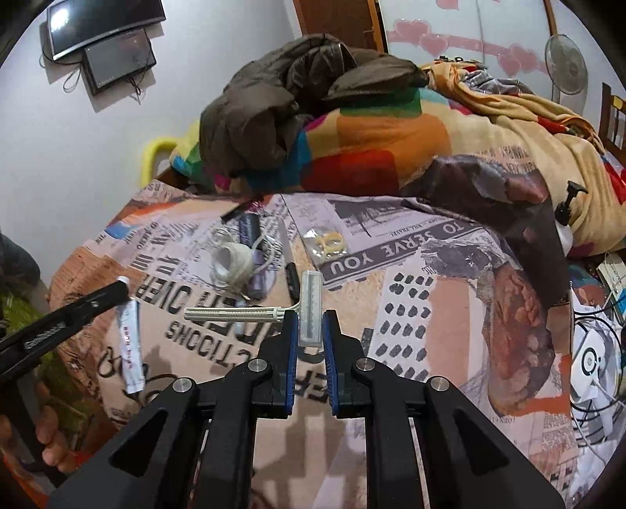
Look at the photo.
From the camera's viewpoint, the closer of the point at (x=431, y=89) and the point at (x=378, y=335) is the point at (x=378, y=335).
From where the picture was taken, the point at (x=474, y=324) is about 6.5 inches away.
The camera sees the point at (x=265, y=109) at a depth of 11.5 inches.
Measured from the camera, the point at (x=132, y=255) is 14.4 inches away.
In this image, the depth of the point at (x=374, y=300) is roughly 8.2 inches.
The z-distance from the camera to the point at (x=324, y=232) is 11.1 inches.
